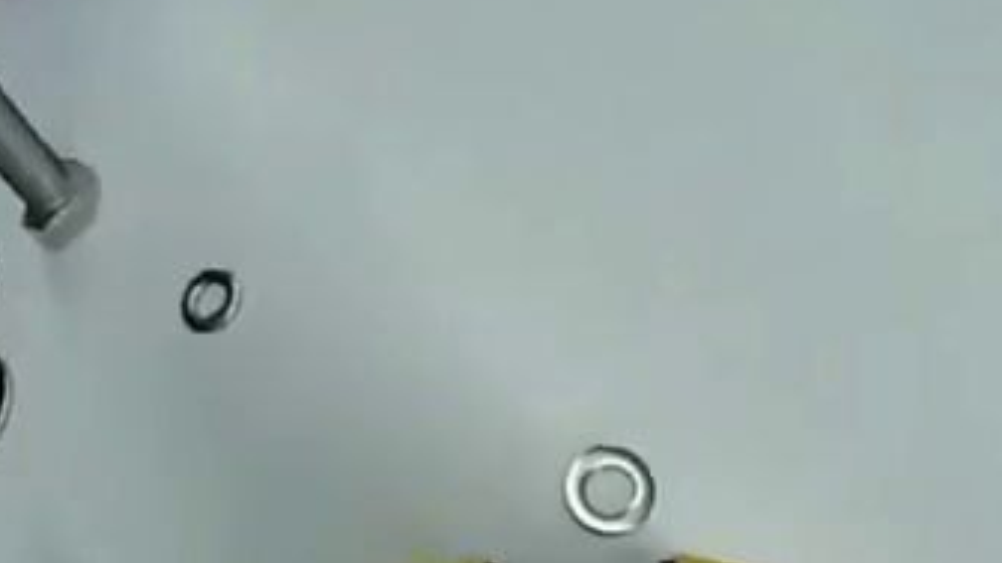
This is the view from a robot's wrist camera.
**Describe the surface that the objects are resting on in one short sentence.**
The objects rest on a plain, smooth, pale grey surface.

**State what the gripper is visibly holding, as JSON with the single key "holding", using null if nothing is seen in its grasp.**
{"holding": null}

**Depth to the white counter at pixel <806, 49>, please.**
I'd estimate 208 mm.

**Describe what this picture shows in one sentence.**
A few metal hardware pieces, including a bolt and ring-shaped parts, lie spread out on a plain pale grey surface, with bits of yellow at the bottom edge.

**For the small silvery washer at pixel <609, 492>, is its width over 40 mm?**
No

